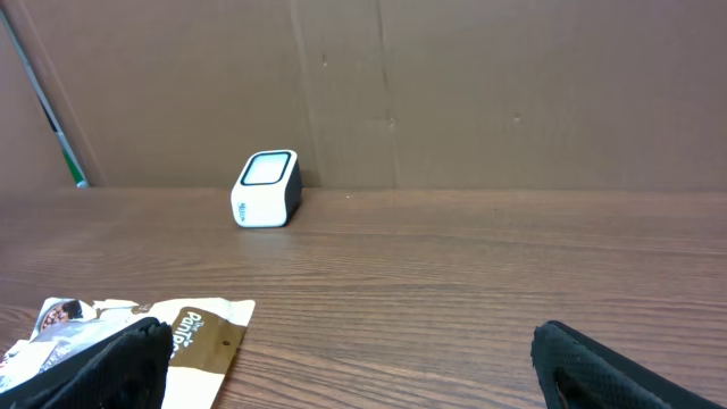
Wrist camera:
- sideways offset the packet at (208, 322) vs gripper
A) 14.7 centimetres to the left
B) 14.7 centimetres to the right
- A) 14.7 centimetres to the left
- How far does the hand have to reach forward to get level with the packet at (208, 322)?
A) 19.9 centimetres
B) 28.9 centimetres
- A) 19.9 centimetres
